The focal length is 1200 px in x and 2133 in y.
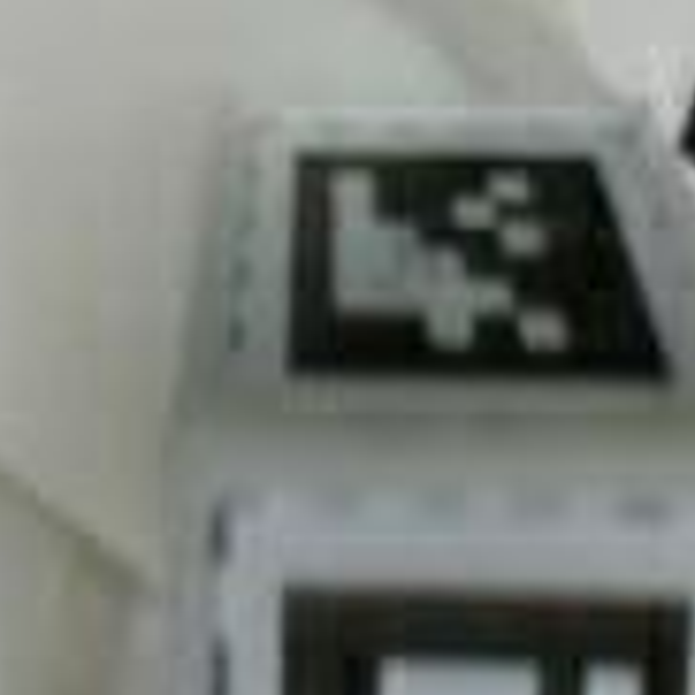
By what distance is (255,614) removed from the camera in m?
0.058

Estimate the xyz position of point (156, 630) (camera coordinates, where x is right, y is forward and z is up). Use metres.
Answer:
(-0.015, 0.096, -0.012)

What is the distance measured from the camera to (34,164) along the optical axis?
0.086 metres

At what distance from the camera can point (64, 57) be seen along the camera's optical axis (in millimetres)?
85

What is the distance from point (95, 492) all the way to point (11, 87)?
18mm

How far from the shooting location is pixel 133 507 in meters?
0.092

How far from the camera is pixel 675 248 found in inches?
2.71

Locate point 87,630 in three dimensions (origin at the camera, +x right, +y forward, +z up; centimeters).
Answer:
(-3.8, 17.7, -2.3)

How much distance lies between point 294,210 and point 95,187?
0.022 meters

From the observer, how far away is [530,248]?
0.069 m

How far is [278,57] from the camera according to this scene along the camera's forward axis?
0.280 feet

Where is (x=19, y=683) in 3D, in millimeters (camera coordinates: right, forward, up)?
(-48, 178, -27)

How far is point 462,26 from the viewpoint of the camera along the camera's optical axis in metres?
0.092

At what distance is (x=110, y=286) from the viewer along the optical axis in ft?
0.290
